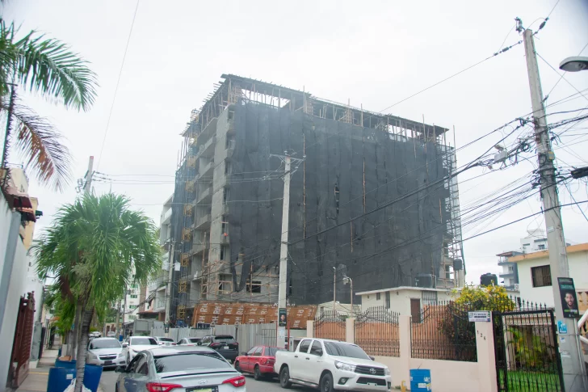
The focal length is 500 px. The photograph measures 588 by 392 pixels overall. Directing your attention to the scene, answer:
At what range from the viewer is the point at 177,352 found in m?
9.74

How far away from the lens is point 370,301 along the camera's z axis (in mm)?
37281

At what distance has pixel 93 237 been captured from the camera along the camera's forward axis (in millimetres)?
11562

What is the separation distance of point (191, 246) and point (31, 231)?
24.7 meters

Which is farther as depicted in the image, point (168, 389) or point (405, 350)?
point (405, 350)

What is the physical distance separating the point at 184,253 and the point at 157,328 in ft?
28.2

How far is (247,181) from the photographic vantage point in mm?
48281

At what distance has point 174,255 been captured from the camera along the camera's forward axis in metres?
59.4

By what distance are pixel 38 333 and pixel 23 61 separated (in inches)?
1171

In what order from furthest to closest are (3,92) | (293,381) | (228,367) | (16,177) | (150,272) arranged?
(16,177) → (293,381) → (150,272) → (228,367) → (3,92)

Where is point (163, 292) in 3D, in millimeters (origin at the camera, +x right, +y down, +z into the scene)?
(-17804, 13119, 68750)

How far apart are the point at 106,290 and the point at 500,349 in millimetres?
11602

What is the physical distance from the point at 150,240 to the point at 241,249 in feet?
113

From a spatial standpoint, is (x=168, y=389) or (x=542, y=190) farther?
(x=542, y=190)

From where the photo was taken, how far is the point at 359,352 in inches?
632

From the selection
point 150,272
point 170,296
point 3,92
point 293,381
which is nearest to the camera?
point 3,92

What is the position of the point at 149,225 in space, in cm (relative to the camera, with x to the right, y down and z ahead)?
(-358, 72, 1245)

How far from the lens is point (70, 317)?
19.5 meters

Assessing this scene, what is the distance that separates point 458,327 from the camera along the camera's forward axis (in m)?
17.2

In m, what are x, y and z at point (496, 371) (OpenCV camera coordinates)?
(6.04, 5.23, 15.03)

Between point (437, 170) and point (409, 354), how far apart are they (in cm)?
4045

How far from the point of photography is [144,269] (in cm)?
1245
